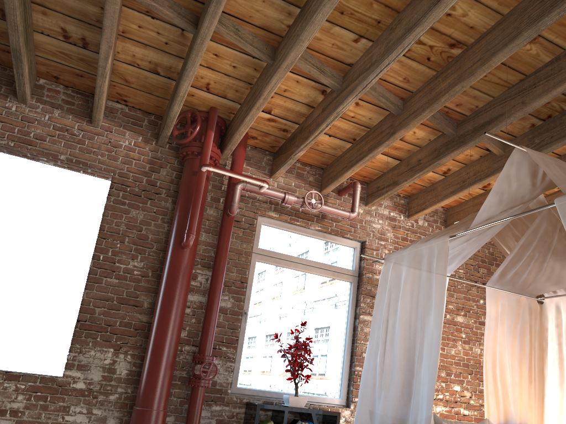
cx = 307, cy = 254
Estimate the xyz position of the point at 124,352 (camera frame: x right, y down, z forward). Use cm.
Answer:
(-156, 84, 417)

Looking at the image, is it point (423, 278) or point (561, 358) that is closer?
point (423, 278)

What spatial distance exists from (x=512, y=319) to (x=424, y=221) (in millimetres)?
1811

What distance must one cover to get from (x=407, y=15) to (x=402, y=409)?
2.60 meters

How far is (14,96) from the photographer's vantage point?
13.7 feet

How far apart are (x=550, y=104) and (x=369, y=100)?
147 centimetres

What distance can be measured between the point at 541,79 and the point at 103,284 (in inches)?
151

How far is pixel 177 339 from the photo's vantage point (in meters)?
4.11

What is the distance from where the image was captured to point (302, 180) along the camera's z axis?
5.26 m

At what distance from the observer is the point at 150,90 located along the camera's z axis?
4315mm

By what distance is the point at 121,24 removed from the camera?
3.58m

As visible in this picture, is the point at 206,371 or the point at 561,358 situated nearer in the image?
the point at 206,371

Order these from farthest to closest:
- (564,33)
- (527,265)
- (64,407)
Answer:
(527,265) → (64,407) → (564,33)

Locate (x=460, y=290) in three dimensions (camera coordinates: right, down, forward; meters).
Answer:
(1.87, 0.44, 5.93)

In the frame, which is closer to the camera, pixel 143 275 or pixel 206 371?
pixel 206 371

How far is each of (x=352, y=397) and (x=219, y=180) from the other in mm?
2592

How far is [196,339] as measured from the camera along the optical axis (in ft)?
14.6

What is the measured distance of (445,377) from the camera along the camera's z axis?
18.3ft

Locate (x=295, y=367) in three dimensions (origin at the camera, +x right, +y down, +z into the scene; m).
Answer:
(-0.11, 1.07, 4.59)

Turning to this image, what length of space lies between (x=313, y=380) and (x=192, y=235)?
1.98 metres

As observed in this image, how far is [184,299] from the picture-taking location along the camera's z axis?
13.8 ft

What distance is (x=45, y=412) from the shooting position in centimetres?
384

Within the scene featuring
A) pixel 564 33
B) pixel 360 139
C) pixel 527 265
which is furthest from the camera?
pixel 360 139
